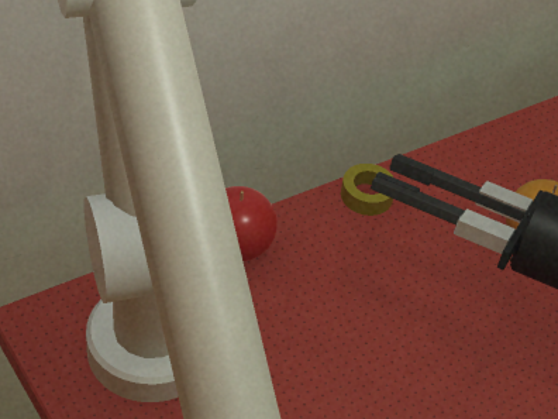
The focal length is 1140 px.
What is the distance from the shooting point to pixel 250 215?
1.021 m

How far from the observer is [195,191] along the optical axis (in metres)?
0.753

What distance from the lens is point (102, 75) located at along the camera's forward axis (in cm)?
81.1

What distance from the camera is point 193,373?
73.8cm

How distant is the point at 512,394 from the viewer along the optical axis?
0.990 m

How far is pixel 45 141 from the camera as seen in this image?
1044mm

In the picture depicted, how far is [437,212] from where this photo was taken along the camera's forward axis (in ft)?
3.024

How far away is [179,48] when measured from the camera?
77.5 cm

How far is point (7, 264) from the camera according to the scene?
1132mm
